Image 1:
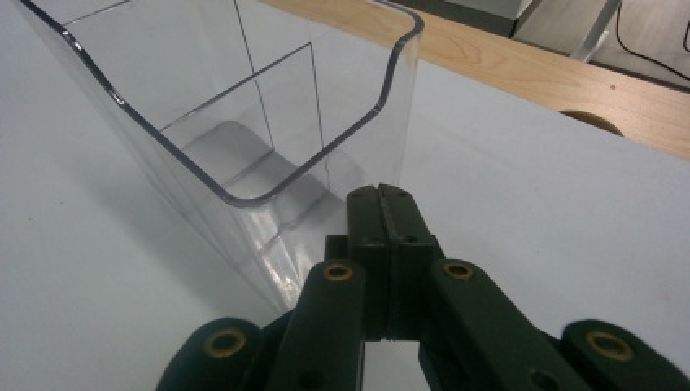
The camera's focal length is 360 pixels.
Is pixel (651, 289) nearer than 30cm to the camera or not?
Yep.

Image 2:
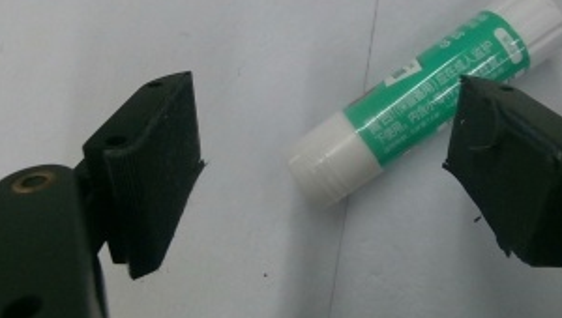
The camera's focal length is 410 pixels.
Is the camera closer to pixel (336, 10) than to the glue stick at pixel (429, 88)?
Nope.

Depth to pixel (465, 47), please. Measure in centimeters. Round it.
12

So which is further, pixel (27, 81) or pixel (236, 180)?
pixel (27, 81)

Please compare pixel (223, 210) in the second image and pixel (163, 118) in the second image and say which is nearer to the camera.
pixel (163, 118) in the second image

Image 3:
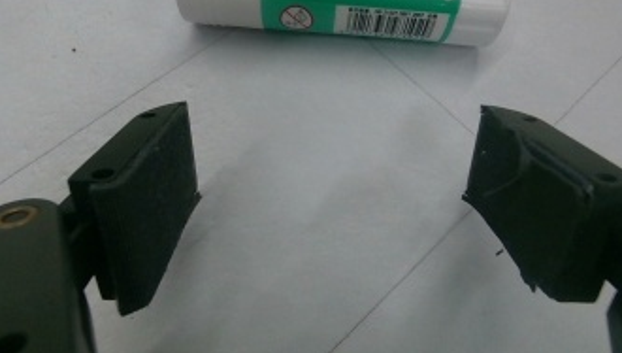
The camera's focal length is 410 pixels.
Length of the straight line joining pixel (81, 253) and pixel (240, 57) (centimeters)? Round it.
8

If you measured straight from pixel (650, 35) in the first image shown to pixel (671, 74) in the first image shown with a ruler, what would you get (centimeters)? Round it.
24

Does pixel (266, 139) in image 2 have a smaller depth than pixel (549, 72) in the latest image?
Nope.

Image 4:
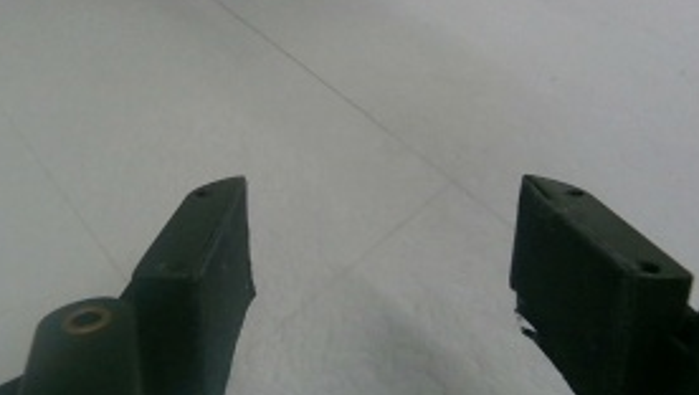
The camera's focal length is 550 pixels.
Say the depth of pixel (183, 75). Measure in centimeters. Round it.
20

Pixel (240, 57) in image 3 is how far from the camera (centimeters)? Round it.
13

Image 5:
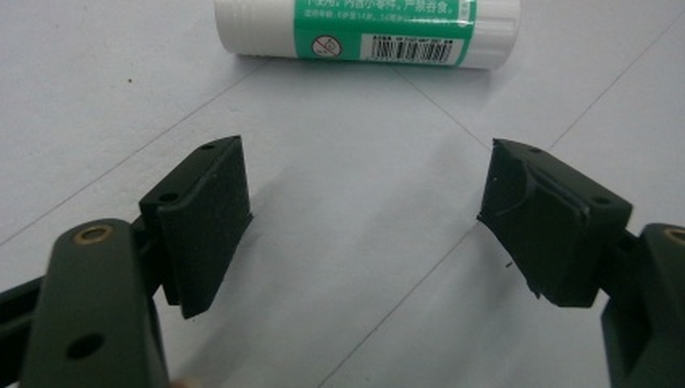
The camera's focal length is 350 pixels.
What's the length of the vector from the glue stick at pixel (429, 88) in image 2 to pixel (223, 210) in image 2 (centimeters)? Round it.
9

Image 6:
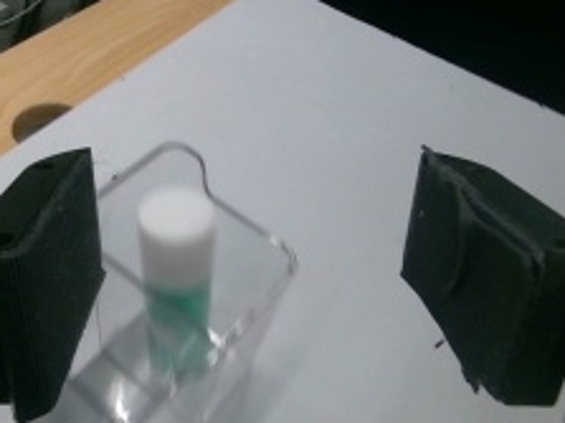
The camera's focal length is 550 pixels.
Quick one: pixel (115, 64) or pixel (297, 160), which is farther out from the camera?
pixel (115, 64)

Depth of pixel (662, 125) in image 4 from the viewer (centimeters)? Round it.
19

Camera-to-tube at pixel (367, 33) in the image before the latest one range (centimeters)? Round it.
11

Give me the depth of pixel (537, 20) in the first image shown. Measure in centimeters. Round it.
146

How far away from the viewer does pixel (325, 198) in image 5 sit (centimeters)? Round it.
11

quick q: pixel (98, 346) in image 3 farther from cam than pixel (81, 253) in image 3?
Yep.

